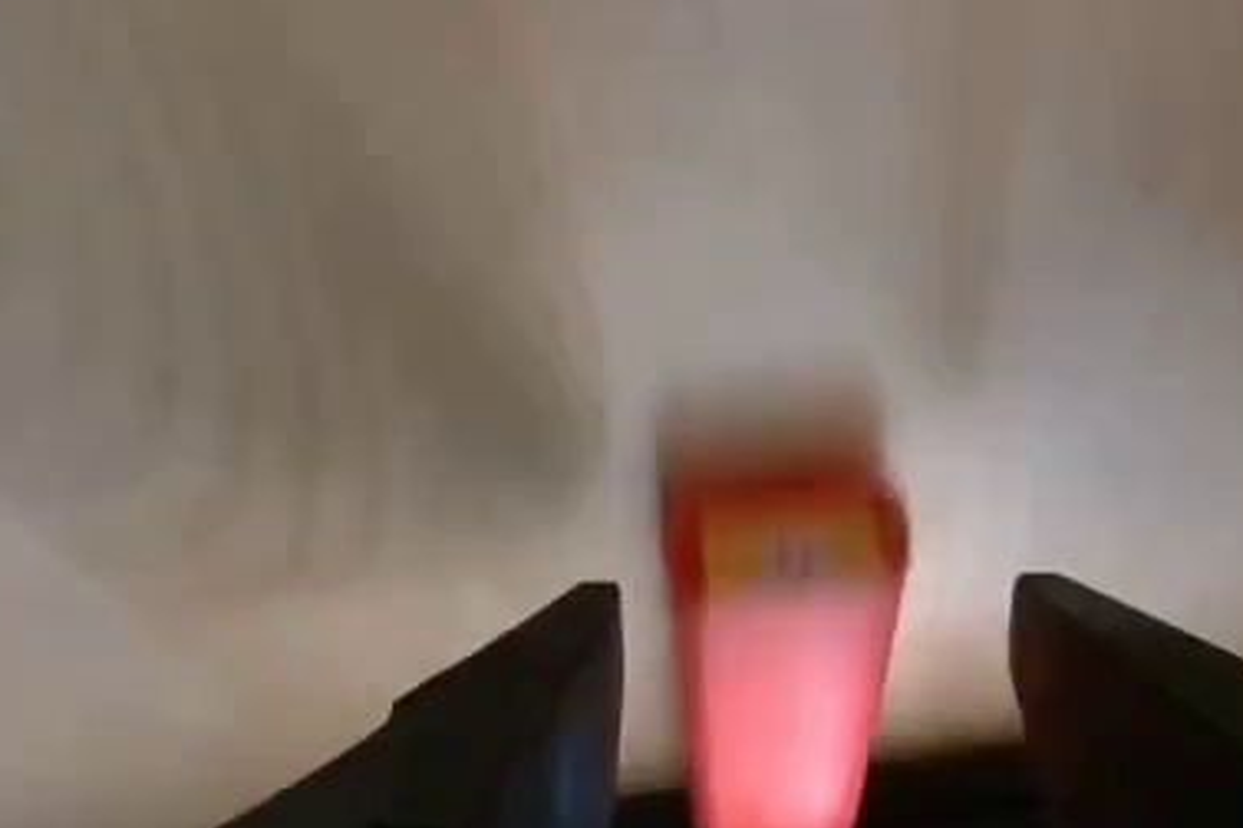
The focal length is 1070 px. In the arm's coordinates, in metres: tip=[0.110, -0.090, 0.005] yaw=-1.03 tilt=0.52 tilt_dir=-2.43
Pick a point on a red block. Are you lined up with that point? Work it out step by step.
Red block: at (779, 661)
Where the gripper would land: (819, 617)
Offset right in the picture ≈ -0.004 m
Offset up in the picture ≈ -0.005 m
Picture right, in the arm's axes = (cos(yaw), sin(yaw)) = (cos(-1.03), sin(-1.03)) = (0.515, -0.857)
Picture up, in the arm's axes = (-sin(yaw), cos(yaw)) = (0.857, 0.515)
Move = offset right * picture right + offset up * picture up = -0.004 * (0.515, -0.857) + (-0.005) * (0.857, 0.515) = (-0.006, 0.001) m
Target = tip + move = (0.110, -0.090) + (-0.006, 0.001) = (0.104, -0.089) m
Distance to move = sqrt((-0.006)^2 + 0.001^2) = 0.006 m
Lined up (within 0.02 m)? 0.006 < 0.02, so yes
